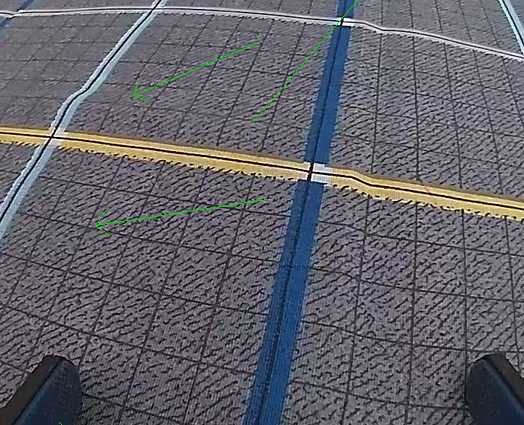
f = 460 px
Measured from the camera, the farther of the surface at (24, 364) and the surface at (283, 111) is the surface at (283, 111).
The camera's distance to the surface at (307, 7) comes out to 22.7 cm.
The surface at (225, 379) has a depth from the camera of 11.1 cm.
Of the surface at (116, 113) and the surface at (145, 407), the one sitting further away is the surface at (116, 113).
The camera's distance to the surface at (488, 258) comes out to 13.0 cm.
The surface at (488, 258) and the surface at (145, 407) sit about 10.8 cm from each other.
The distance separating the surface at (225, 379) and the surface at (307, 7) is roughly 19.4 cm.
